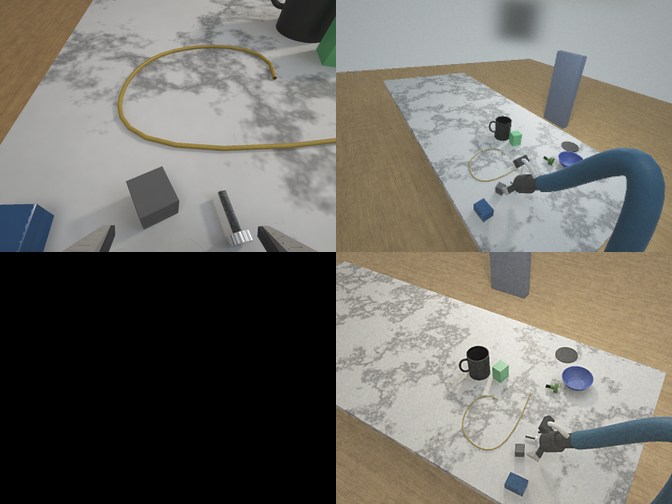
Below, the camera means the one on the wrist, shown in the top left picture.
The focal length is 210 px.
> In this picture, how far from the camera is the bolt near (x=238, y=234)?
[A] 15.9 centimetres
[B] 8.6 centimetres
A
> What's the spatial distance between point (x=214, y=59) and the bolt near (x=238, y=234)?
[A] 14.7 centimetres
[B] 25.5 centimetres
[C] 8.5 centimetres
B
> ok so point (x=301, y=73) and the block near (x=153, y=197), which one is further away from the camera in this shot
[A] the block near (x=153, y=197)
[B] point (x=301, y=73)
B
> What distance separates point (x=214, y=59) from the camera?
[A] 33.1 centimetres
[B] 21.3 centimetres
A
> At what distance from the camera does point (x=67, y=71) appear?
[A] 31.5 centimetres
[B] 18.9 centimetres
A
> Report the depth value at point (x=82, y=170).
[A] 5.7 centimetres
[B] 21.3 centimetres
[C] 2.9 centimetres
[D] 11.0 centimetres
B
